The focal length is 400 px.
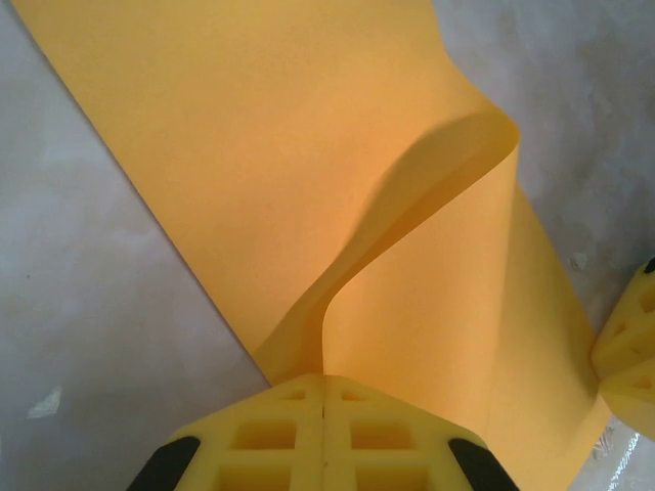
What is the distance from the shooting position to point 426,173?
0.110 metres

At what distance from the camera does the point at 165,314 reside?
85 mm

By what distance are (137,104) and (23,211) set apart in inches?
1.22

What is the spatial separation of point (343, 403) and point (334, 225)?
0.138 ft

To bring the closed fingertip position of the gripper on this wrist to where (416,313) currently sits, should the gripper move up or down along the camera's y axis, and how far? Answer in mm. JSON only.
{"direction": "up", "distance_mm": 18}

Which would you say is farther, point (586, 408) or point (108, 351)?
point (586, 408)

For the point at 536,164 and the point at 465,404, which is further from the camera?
the point at 536,164

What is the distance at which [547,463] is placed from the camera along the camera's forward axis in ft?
0.390

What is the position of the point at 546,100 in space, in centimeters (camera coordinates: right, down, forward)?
(7.6, -5.0, 13.5)

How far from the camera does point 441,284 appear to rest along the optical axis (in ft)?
0.348

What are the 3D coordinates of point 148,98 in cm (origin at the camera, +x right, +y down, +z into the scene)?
(-3.7, -3.2, 8.6)

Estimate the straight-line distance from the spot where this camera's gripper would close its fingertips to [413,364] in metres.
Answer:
0.024

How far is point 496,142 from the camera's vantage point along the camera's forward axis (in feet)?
0.387

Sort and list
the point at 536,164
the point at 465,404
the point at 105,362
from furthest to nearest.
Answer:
1. the point at 536,164
2. the point at 465,404
3. the point at 105,362

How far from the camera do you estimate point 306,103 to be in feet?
0.323

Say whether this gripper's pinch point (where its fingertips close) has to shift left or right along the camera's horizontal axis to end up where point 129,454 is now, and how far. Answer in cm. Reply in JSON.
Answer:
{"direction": "left", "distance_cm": 3.9}

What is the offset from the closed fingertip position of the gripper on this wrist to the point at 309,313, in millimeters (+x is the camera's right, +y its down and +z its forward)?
(-3, -19, 1)

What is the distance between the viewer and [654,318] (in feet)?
0.359

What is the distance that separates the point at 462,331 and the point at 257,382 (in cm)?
5.5

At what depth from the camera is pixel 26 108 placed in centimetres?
7.9

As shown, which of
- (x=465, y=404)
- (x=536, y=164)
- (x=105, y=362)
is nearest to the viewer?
(x=105, y=362)

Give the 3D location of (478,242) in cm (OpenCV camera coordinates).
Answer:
(4.4, -0.2, 11.2)

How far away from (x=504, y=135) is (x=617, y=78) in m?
0.072

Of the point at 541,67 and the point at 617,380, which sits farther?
the point at 541,67

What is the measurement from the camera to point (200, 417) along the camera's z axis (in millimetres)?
86

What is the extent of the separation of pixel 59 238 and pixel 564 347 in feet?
0.455

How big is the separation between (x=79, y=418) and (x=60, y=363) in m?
0.011
